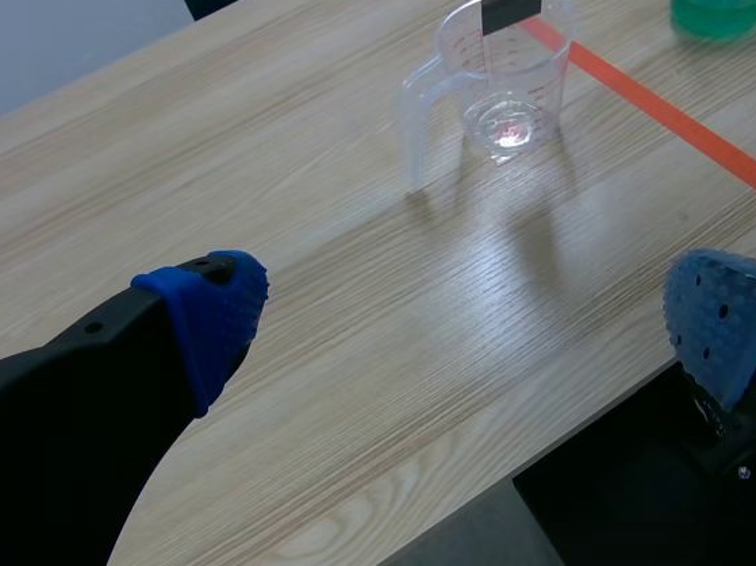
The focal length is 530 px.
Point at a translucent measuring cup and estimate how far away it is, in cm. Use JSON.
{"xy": [505, 79], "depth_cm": 32.7}
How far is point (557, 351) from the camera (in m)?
0.30
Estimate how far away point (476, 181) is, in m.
0.39
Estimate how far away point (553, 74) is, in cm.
34.0
